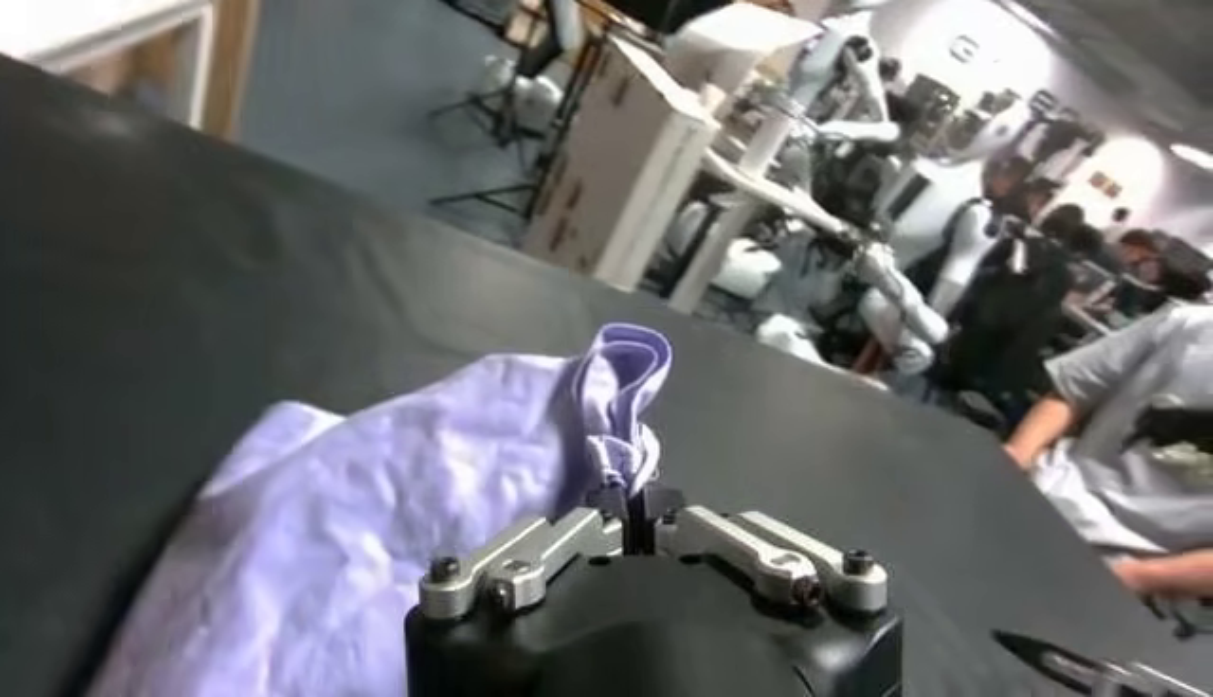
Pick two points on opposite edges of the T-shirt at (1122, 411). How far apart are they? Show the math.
Actual size ≈ 46.1 cm
Opposite edges: (1122, 330), (1122, 550)
Size in pixels = 550 - 330 = 220 px
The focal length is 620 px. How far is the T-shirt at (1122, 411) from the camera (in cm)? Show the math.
Distance = focal length × actual size / size in pixels = 620 × 46.1 / 220 = 129.9 cm
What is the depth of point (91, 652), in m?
0.227
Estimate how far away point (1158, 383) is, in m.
1.220
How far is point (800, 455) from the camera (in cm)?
58.4
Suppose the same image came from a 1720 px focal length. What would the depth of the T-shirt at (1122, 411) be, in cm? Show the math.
Distance = focal length × actual size / size in pixels = 1720 × 46.1 / 220 = 360.4 cm
